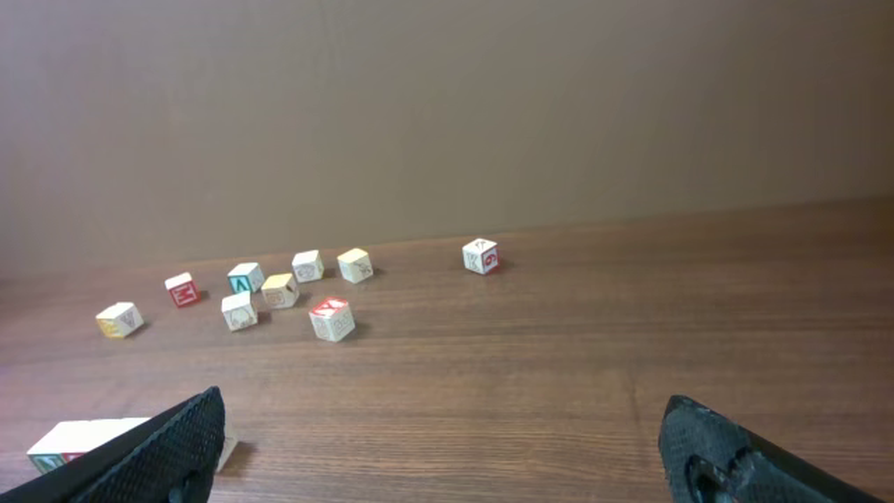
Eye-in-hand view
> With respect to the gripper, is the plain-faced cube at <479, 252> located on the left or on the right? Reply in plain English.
Horizontally, the plain-faced cube at <479, 252> is offset from the gripper to the right.
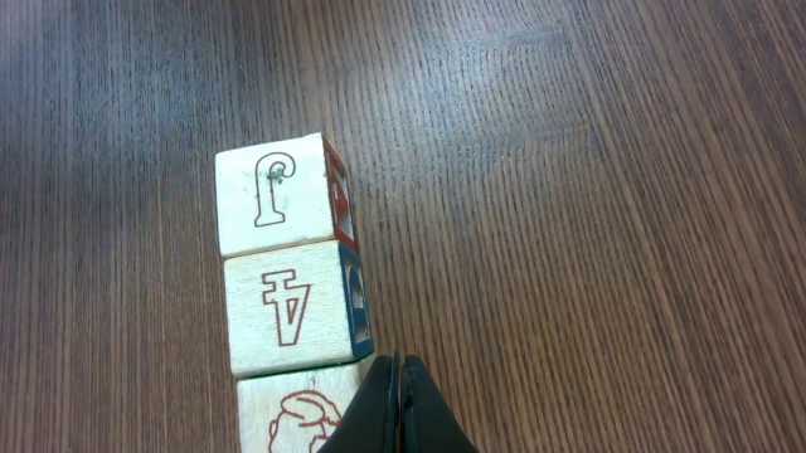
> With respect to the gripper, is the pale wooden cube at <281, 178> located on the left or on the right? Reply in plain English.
Horizontally, the pale wooden cube at <281, 178> is offset from the gripper to the left.
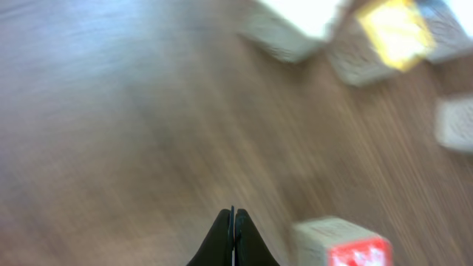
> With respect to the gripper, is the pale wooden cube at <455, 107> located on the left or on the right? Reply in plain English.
Horizontally, the pale wooden cube at <455, 107> is offset from the gripper to the right.
